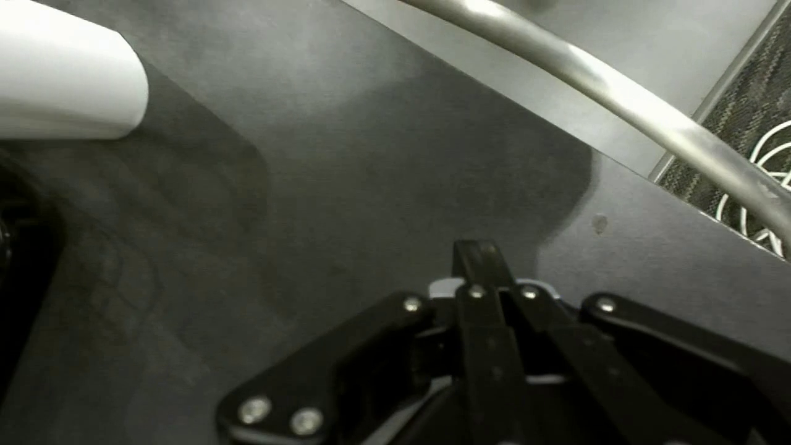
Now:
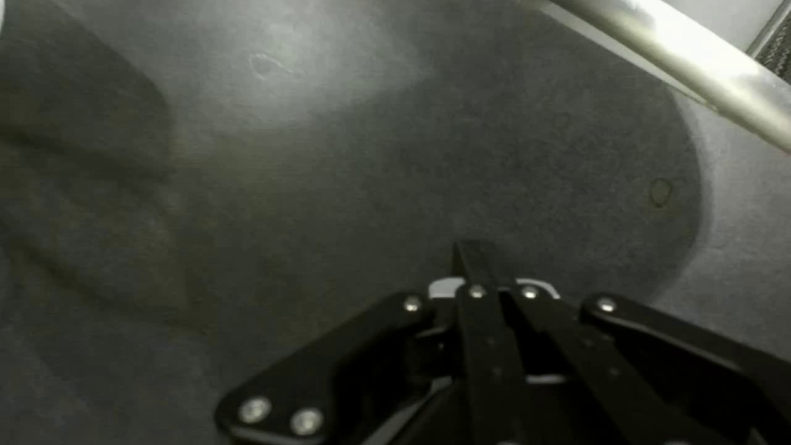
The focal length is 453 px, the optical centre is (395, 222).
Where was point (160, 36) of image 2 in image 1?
[258, 115]
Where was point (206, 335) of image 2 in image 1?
[291, 319]
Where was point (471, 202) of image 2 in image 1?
[473, 229]
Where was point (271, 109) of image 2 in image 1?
[336, 166]
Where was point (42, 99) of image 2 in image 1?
[174, 156]
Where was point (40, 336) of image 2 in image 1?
[172, 320]
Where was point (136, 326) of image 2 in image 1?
[241, 313]
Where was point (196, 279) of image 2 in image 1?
[284, 280]
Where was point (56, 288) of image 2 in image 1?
[184, 287]
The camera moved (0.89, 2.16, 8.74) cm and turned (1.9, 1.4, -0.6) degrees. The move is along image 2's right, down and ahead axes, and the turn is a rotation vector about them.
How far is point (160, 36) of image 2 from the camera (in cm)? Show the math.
Same point in image 1: (258, 115)
Lens distortion: small
Corrected for the turn = (258, 115) rotated by (-1.9, -1.4, 0.6) degrees = (248, 129)
Shift in y = 129 - 36 = 93 px
Pixels from centre = 129 - 222 = -93 px
Depth = (focal length × move down - pixels from centre × move ahead) / shift = (453 × 2.16 - (-93) × 8.74) / 93 = (978.48 - (-812.82)) / 93 = 1791.3 / 93 = 19.3 cm
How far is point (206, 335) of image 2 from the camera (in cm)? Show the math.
Same point in image 1: (291, 319)
Lens distortion: small
Corrected for the turn = (291, 319) rotated by (-1.9, -1.4, 0.6) degrees = (277, 334)
Shift in x = 277 - 206 = 71 px
Pixels from centre = 277 - 395 = -118 px
Depth = (focal length × move right - pixels from centre × move ahead) / shift = (453 × 0.89 - (-118) × 8.74) / 71 = (403.17 - (-1031.32)) / 71 = 1434.49 / 71 = 20.2 cm
